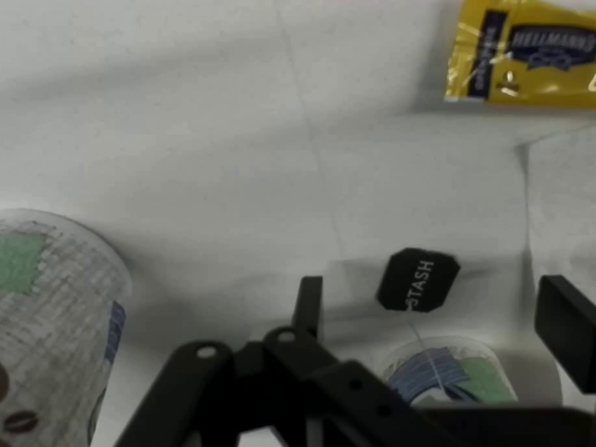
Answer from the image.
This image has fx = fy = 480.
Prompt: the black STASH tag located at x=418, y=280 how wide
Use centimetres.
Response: I'd put it at 2.9 cm.

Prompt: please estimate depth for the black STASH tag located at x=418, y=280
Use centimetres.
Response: 19.2 cm, roughly.

